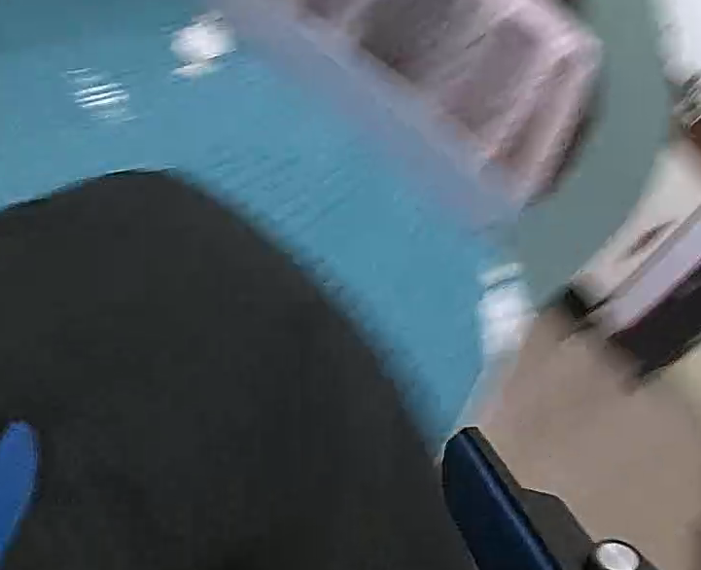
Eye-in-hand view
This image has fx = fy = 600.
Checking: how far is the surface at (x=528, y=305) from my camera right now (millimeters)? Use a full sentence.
In this image, the depth of the surface at (x=528, y=305) is roughly 768 millimeters.
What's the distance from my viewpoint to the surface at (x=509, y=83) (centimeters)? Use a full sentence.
The distance from the camera to the surface at (x=509, y=83) is 78.1 centimeters.
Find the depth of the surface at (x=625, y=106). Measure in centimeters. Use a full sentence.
In this image, the depth of the surface at (x=625, y=106) is roughly 61.3 centimeters.
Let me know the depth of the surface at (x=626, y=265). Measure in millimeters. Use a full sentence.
Looking through the camera, the surface at (x=626, y=265) is about 1617 millimeters away.
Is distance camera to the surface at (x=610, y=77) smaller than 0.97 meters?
Yep.
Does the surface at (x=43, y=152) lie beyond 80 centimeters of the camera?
Nope.
